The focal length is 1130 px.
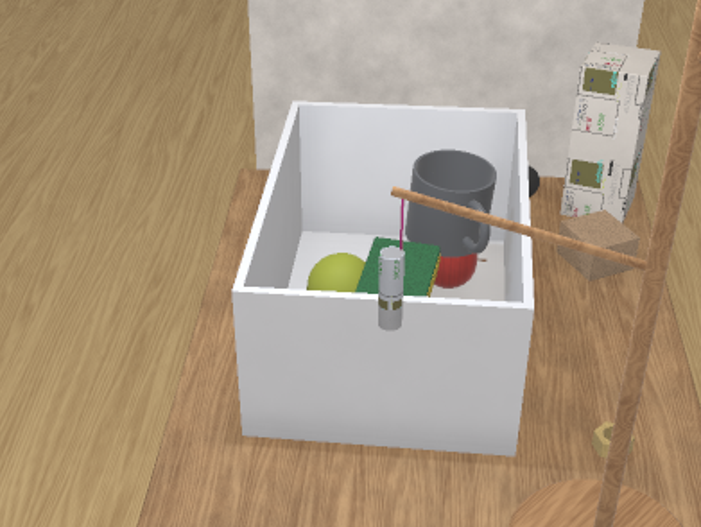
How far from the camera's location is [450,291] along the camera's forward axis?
1.28 meters

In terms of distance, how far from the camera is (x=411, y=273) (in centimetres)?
110.7

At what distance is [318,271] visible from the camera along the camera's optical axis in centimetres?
113.8

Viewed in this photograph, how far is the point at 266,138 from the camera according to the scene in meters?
1.73

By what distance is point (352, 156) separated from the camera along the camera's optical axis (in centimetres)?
132.2

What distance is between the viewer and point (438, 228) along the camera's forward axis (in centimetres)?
115.7

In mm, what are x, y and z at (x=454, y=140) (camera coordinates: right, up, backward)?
(117, 138, -1299)

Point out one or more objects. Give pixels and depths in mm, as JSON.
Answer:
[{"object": "box", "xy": [601, 235], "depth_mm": 1299}, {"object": "mug", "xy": [443, 224], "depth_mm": 1153}, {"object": "battery", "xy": [391, 287], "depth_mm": 841}]

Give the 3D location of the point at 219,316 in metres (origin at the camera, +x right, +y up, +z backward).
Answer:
(-0.145, -0.058, -1.242)

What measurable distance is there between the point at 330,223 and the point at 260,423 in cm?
37.2

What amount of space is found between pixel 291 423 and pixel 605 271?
44.2cm

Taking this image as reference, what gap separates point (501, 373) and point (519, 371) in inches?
0.62

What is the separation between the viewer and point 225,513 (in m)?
0.99

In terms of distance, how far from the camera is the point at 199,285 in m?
2.68
